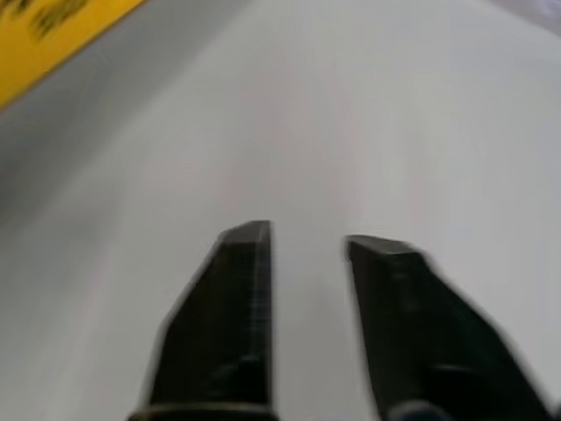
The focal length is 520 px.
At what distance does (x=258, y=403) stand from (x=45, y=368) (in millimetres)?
82

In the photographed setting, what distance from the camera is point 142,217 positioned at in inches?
6.20

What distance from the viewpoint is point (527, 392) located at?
6.9cm

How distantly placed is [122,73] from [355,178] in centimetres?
8.9

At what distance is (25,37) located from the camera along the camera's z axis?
0.122 metres

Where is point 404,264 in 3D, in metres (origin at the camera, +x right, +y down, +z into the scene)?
(0.020, 0.009, 0.083)

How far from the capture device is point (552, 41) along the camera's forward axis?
32.7 centimetres

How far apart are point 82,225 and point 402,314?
10.5 cm

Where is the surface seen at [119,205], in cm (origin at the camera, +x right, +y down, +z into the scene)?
(-4.8, -0.1, 15.6)

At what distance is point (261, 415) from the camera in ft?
0.199

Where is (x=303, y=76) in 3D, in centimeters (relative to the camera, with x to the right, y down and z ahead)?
(0.9, -5.3, 20.8)

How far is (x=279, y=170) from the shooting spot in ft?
0.595

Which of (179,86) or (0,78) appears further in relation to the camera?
(179,86)

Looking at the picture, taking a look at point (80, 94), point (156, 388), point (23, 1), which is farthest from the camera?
point (80, 94)

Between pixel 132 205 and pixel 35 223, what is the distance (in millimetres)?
28

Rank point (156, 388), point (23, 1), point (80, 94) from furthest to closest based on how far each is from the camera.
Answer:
1. point (80, 94)
2. point (23, 1)
3. point (156, 388)

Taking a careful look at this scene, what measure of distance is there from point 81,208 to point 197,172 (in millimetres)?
39

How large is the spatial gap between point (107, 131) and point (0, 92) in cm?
4.2

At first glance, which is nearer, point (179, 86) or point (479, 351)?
point (479, 351)

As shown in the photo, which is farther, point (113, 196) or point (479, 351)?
point (113, 196)

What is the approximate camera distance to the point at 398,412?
0.063 metres

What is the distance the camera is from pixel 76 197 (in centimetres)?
15.2

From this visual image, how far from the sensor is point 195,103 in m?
0.182
